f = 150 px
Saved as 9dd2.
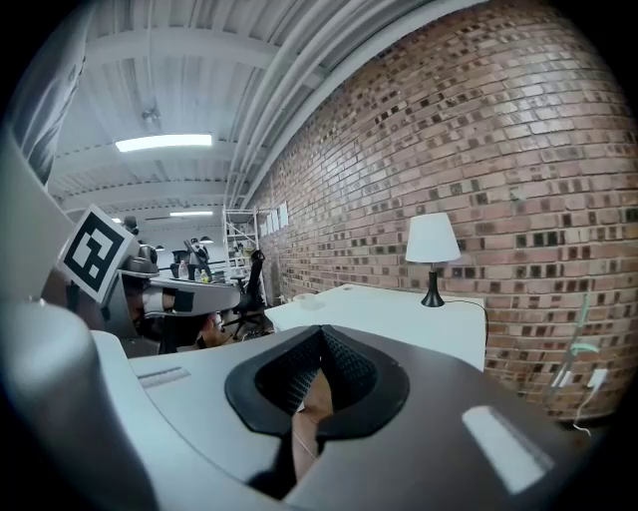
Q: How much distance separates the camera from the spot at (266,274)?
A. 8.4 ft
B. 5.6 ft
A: A. 8.4 ft
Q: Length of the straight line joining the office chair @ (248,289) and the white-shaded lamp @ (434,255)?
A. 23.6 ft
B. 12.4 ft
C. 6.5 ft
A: C. 6.5 ft
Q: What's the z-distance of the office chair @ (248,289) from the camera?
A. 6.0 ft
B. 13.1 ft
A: A. 6.0 ft
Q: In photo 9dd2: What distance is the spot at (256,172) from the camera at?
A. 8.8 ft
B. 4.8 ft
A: A. 8.8 ft
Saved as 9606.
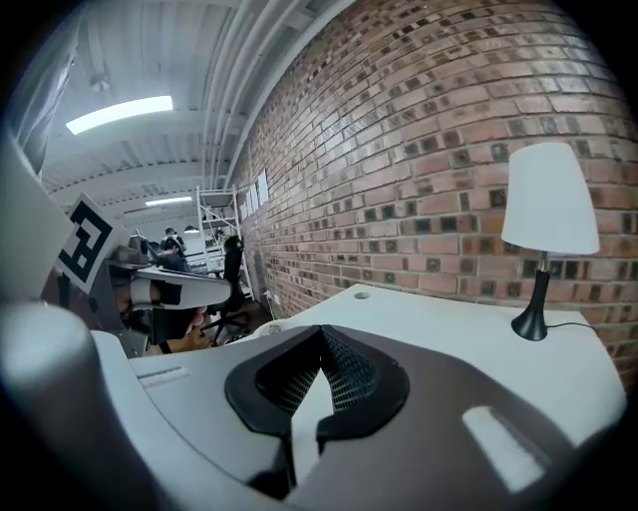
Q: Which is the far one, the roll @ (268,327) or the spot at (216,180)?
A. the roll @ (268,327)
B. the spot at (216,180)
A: B. the spot at (216,180)
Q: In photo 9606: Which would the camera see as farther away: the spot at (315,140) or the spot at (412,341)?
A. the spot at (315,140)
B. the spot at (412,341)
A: A. the spot at (315,140)
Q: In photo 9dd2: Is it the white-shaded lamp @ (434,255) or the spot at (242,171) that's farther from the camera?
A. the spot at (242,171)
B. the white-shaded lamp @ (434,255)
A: A. the spot at (242,171)
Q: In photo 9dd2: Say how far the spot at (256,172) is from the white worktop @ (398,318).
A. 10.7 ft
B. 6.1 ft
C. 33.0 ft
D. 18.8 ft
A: A. 10.7 ft
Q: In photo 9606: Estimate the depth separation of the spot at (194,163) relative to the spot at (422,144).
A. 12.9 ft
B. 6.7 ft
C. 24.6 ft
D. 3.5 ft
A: B. 6.7 ft
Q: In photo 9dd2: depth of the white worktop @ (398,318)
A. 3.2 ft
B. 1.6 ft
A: B. 1.6 ft
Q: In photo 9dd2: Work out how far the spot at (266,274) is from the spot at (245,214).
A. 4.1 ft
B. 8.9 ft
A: A. 4.1 ft
